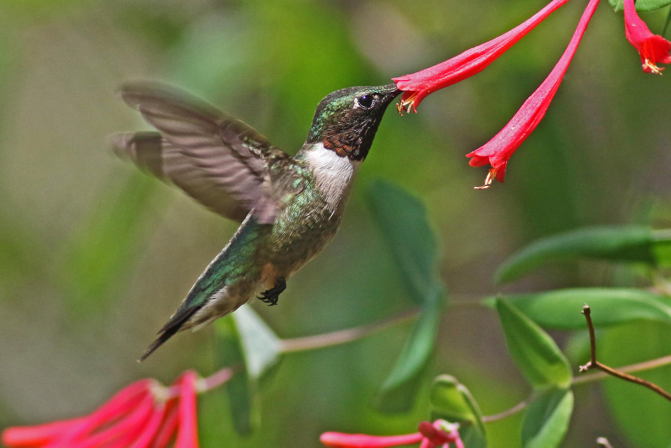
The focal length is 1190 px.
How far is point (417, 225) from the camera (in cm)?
27.6
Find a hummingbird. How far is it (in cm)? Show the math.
Location: (252, 186)
Edge pixels: (139, 358), (399, 92)
Apparent span = √((399 - 139)² + (358 - 92)²) = 372 px
Physical span ≈ 7.1 cm
Depth = focal length · physical span / apparent span = 1190 · 7.1 / 372 = 22.7 cm
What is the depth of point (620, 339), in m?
0.276
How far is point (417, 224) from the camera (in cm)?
27.6
